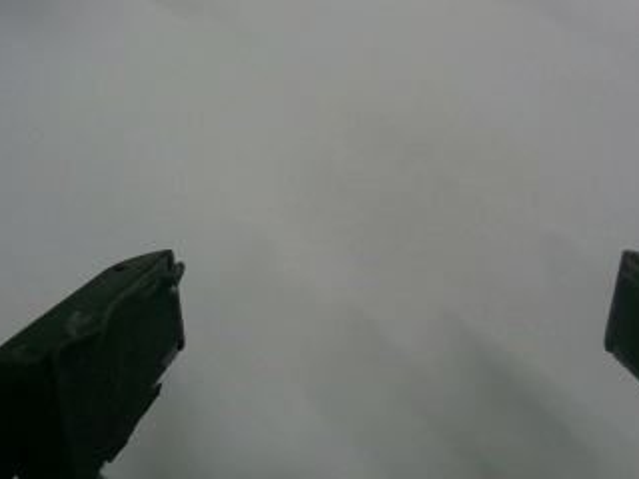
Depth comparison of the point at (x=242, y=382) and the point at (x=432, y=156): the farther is the point at (x=432, y=156).
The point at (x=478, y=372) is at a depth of 12.7 cm.
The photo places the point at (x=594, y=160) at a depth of 15.9 cm.
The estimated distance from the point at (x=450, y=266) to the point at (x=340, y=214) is 4.4 cm.
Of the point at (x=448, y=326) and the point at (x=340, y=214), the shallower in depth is the point at (x=448, y=326).
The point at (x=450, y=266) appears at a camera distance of 14.5 cm.
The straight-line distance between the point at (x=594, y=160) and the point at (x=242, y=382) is 15.1 cm.
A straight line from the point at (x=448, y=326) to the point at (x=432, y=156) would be 7.0 cm long.
